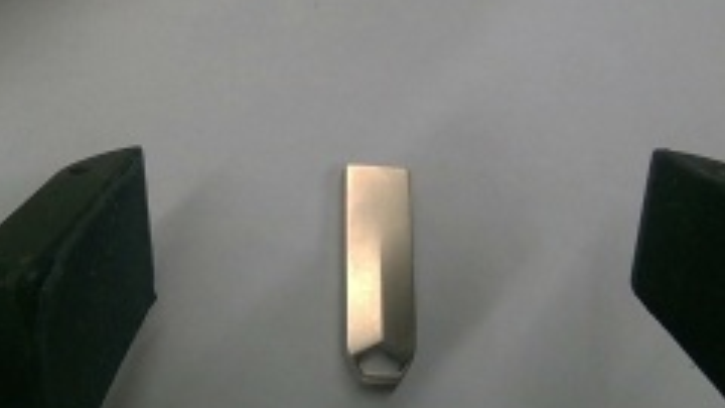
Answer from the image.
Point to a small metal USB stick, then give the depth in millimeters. (379, 273), 117 mm
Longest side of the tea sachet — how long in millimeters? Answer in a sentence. I can't answer that: there isn't a tea sachet in the photo.
